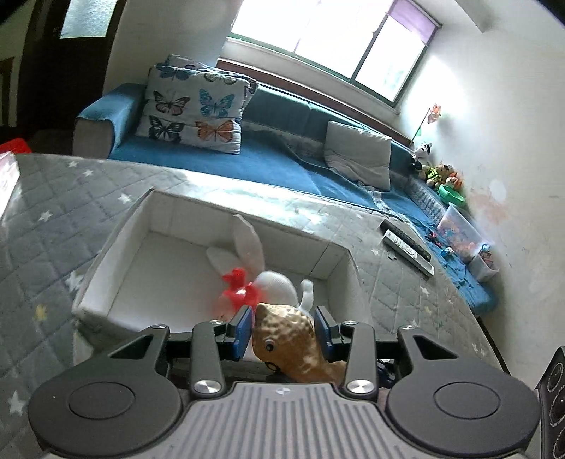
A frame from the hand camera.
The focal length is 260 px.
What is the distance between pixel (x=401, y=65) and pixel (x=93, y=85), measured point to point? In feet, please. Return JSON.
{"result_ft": 10.1}
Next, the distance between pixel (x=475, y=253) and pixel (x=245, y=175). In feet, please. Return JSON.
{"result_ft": 5.4}
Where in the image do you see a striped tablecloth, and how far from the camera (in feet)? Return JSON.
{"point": null, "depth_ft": null}
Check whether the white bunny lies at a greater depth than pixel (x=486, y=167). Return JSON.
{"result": false}
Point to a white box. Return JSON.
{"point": [117, 272]}
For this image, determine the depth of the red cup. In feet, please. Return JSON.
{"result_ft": null}
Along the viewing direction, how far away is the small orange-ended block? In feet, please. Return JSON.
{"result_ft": null}
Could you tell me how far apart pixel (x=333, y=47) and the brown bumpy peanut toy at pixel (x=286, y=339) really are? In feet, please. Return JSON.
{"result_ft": 9.5}
